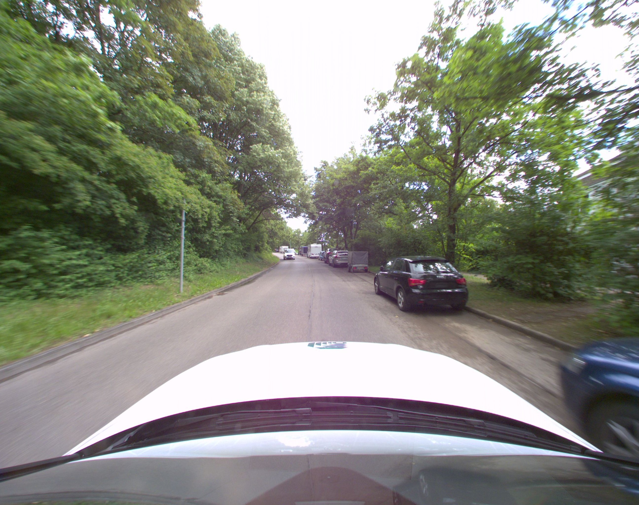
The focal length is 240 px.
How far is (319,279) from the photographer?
13634 mm

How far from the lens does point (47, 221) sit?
5.42 meters

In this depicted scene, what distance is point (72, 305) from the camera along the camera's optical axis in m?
4.99

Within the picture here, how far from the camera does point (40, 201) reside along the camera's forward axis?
5125 millimetres

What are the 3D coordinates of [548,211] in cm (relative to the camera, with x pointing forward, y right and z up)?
(628, 590, 104)

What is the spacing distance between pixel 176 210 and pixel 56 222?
258cm

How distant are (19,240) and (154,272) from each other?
3023 mm

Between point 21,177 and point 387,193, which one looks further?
point 387,193

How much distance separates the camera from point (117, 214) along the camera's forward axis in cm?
699

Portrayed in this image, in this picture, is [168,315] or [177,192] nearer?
[168,315]

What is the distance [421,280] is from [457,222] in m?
5.99

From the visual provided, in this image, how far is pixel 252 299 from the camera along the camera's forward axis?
7951mm

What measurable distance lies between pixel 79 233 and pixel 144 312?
2976 mm

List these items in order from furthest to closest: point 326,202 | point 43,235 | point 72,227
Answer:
point 326,202 > point 72,227 > point 43,235

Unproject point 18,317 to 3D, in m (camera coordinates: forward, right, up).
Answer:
(4.01, -5.12, -1.10)

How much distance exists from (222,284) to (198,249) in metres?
2.53

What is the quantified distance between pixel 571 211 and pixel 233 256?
17.7 meters

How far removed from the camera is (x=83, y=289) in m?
5.60

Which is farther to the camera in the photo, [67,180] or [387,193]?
[387,193]

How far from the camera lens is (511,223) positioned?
22.6ft

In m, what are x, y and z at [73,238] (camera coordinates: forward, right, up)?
(5.69, -5.97, 0.31)

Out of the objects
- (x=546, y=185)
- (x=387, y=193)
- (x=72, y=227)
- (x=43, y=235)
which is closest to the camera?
(x=43, y=235)

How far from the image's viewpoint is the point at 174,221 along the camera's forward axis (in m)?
9.34
